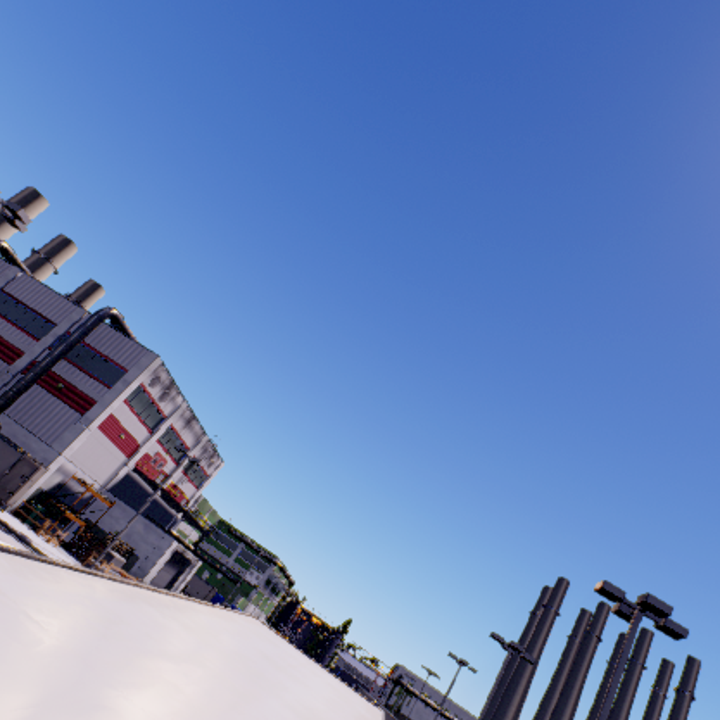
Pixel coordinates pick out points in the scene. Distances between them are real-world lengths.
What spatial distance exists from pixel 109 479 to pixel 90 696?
51472mm

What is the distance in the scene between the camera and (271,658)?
646 cm

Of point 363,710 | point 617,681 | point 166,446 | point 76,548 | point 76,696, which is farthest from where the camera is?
point 166,446

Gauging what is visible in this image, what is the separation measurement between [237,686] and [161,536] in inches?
1839

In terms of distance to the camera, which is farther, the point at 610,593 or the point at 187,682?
the point at 610,593

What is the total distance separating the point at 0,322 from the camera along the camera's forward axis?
47.9 metres

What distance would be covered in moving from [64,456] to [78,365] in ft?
25.2

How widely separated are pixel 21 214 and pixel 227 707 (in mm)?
21060

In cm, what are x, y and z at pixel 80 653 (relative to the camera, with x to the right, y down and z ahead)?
(-129, 137, 264)

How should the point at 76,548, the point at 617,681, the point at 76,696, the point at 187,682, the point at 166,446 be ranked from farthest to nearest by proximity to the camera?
the point at 166,446
the point at 76,548
the point at 617,681
the point at 187,682
the point at 76,696

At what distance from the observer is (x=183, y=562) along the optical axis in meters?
51.1

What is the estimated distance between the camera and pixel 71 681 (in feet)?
7.49

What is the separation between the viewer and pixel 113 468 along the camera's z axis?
48421 millimetres

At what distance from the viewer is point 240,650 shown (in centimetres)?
562

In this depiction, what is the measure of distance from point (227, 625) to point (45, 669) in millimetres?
4760

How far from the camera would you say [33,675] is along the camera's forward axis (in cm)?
211

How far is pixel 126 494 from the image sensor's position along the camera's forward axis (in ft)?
172

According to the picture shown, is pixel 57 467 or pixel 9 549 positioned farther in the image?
pixel 57 467

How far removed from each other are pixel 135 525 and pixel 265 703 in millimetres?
47712

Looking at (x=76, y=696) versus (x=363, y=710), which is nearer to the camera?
(x=76, y=696)

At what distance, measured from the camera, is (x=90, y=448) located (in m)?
44.5

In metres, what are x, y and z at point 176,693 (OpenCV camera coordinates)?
(-0.96, 1.78, 3.00)

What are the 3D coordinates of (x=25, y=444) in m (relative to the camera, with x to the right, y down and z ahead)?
(-24.51, 6.31, 42.15)
